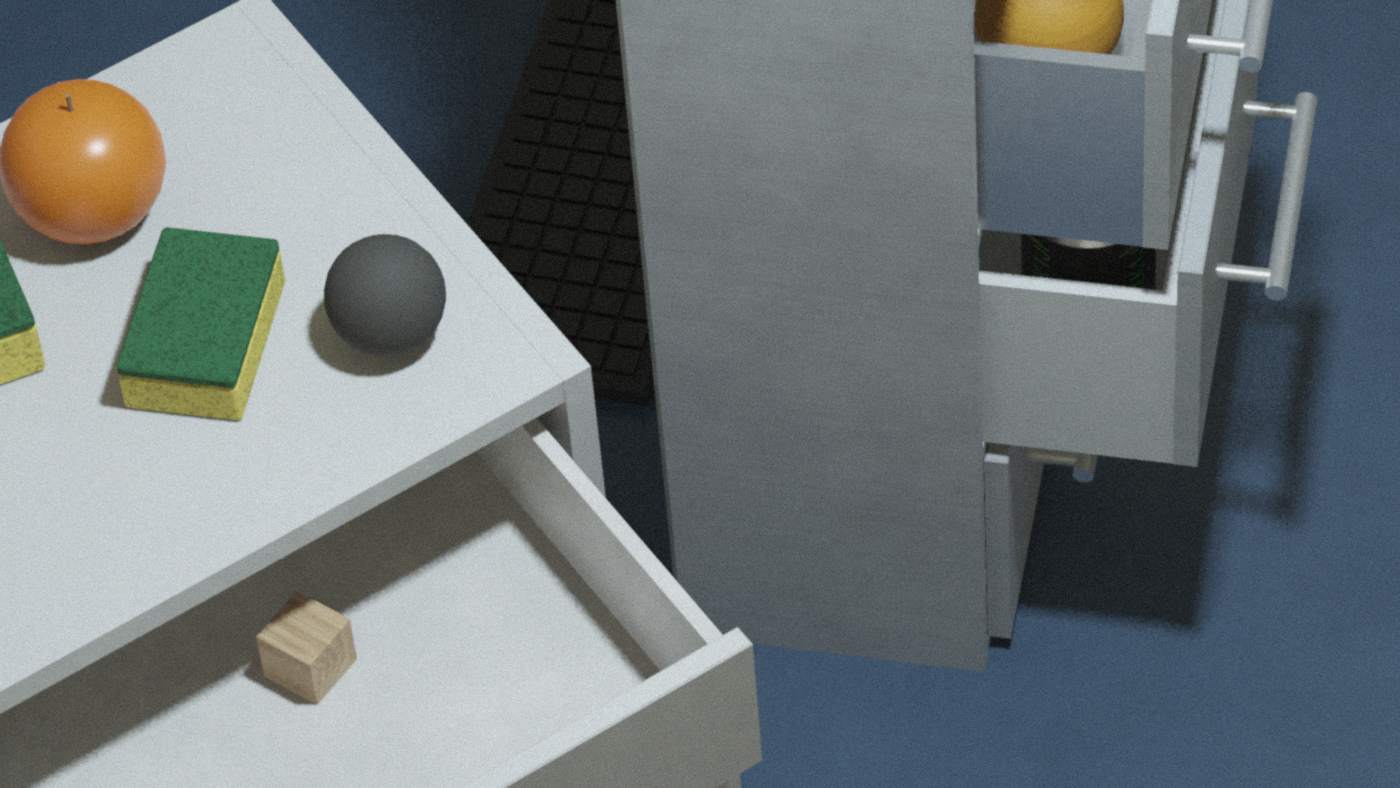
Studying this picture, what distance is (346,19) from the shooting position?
9.955 ft

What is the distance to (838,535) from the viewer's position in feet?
8.687

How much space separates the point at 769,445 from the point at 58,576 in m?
0.411

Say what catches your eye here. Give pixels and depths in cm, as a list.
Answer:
- ball [384, 295]: 238.2 cm
- sponge [201, 323]: 240.3 cm

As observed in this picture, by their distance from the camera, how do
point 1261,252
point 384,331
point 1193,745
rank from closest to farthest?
1. point 384,331
2. point 1193,745
3. point 1261,252

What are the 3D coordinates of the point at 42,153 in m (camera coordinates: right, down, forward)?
(-0.306, -0.112, 2.427)

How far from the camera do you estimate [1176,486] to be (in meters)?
2.785

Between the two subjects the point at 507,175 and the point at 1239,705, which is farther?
the point at 507,175

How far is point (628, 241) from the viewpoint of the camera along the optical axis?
2893mm

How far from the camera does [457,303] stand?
8.010ft

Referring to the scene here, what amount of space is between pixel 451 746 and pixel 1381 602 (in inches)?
22.44

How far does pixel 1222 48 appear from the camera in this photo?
2425 millimetres

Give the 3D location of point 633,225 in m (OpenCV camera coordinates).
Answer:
(-0.037, -0.094, 2.900)

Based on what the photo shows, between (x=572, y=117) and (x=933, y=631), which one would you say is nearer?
(x=933, y=631)

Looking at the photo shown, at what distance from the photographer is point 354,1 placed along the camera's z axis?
9.984ft

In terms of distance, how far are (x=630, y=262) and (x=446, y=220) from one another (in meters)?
0.417

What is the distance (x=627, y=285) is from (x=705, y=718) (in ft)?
1.855

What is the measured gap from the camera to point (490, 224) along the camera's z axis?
290.6cm
